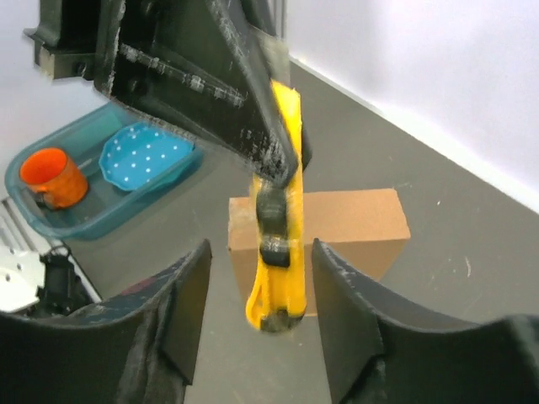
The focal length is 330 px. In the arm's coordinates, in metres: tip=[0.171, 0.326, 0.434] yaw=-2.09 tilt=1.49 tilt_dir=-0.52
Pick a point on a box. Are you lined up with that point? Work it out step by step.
Box: at (362, 223)
Spot straight below the gripper: (261, 249)
Error right in the picture: about 0.099 m
Error up in the picture: about 0.109 m
Picture right, in the arm's axes = (cos(yaw), sin(yaw)) = (cos(-2.09), sin(-2.09)) = (-0.496, -0.868)
Picture up, in the arm's axes = (-sin(yaw), cos(yaw)) = (0.868, -0.496)
Move = error right * picture right + error up * picture up = 0.099 * (-0.496, -0.868) + 0.109 * (0.868, -0.496) = (0.046, -0.140) m
Target = tip + move = (0.171, 0.326) + (0.046, -0.140) = (0.217, 0.186) m
Distance to move = sqrt(0.046^2 + (-0.140)^2) = 0.147 m
Lined up (within 0.02 m)? 0.147 >= 0.02, so no
